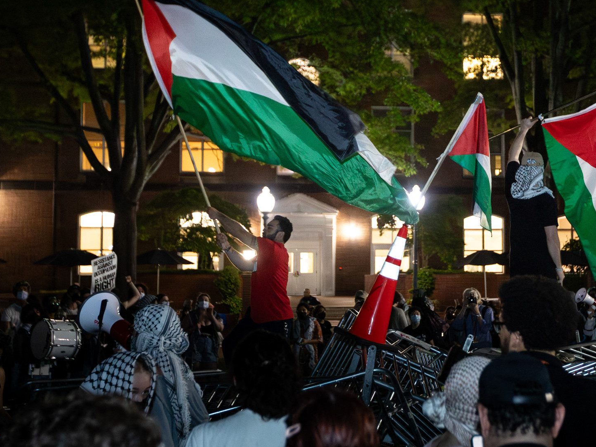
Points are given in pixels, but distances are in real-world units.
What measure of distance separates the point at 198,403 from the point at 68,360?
440cm

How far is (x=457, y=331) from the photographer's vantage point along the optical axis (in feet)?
47.7

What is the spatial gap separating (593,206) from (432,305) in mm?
11706

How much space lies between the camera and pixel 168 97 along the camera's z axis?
689 cm

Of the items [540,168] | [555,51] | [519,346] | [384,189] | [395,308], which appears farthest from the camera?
[555,51]

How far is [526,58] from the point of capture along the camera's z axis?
67.8ft

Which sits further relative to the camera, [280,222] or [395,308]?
[395,308]

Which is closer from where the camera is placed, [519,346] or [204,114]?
[519,346]

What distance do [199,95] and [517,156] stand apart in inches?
117

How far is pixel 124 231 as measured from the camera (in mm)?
17108

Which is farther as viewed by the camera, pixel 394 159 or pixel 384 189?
pixel 394 159

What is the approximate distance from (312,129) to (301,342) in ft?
25.6

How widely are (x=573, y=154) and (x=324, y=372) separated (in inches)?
123

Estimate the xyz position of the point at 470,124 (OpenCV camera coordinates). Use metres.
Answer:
(1.67, -0.95, 7.21)

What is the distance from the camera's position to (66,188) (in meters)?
33.6

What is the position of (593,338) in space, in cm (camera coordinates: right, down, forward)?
(551, 214, 1360)

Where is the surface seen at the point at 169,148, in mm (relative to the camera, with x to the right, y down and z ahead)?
(-2974, -1732, 17858)

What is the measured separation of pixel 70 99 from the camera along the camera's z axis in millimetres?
25129

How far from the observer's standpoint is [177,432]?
4969 millimetres

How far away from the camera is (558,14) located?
62.4 feet

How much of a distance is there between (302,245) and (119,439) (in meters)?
32.5

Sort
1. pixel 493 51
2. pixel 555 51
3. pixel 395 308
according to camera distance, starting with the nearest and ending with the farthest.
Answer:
pixel 395 308
pixel 555 51
pixel 493 51

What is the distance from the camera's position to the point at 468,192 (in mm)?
33975
